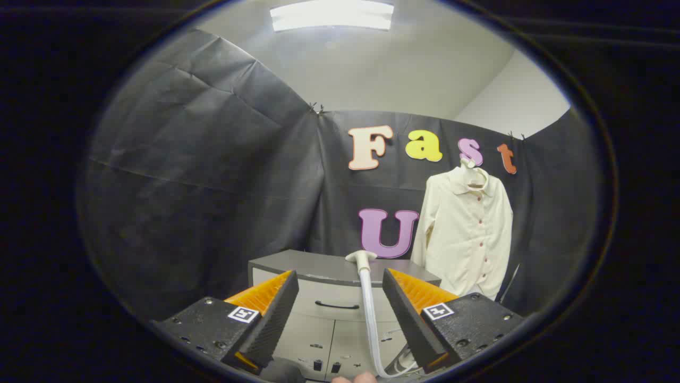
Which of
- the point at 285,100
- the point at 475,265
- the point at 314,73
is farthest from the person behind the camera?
the point at 314,73

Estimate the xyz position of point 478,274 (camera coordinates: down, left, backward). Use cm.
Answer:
(31.9, -49.1, -43.2)

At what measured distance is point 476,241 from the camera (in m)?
0.486

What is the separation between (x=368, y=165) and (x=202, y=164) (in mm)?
808

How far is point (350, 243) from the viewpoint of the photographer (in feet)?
2.949

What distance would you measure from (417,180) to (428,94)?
78.71 inches

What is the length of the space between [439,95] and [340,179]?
7.509 ft

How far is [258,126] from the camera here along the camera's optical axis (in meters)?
0.577

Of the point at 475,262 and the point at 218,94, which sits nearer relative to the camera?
the point at 218,94

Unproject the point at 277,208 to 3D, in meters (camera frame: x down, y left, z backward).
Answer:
(0.046, 0.281, -0.692)

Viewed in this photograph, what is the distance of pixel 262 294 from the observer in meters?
0.096

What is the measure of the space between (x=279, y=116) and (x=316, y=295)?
0.817 m

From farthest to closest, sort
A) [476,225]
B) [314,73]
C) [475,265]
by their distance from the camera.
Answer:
[314,73]
[476,225]
[475,265]

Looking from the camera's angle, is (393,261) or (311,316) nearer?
(311,316)

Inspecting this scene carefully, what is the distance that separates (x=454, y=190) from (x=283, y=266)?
640 mm

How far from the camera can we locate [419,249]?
563 mm

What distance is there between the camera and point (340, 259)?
1.981 ft

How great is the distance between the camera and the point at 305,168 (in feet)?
2.849

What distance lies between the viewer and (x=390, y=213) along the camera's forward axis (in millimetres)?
888

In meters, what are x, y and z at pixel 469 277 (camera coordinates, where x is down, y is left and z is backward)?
(0.323, -0.448, -0.439)

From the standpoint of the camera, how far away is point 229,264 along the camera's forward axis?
1.514 feet

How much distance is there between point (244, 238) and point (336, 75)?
2.238 m

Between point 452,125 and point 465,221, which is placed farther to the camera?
point 452,125
